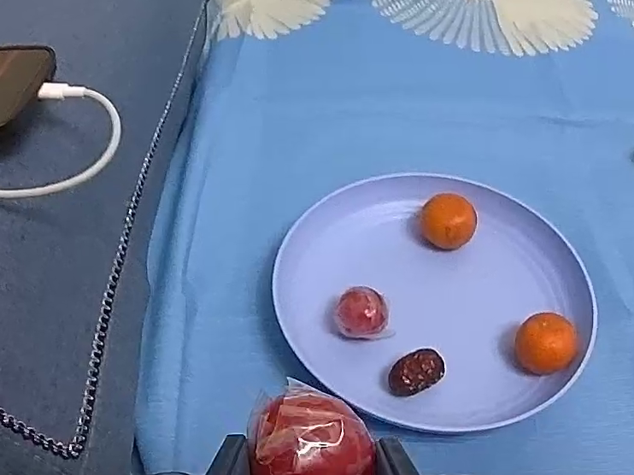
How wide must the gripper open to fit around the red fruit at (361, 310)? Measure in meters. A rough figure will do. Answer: Somewhere near 0.03 meters.
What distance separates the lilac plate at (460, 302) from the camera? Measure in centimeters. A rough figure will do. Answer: Looks like 39 centimeters.
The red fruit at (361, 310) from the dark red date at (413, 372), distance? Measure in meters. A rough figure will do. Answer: Just about 0.05 meters.
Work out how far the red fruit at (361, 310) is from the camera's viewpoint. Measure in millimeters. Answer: Approximately 364 millimeters.
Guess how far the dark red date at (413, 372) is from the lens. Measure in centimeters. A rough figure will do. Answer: Its depth is about 35 centimeters.
